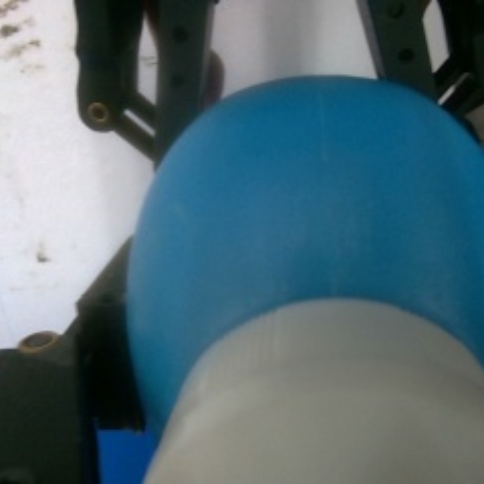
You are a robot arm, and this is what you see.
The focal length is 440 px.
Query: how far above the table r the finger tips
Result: about 151 millimetres
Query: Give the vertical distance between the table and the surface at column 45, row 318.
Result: about 0 millimetres
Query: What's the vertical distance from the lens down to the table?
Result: about 256 millimetres
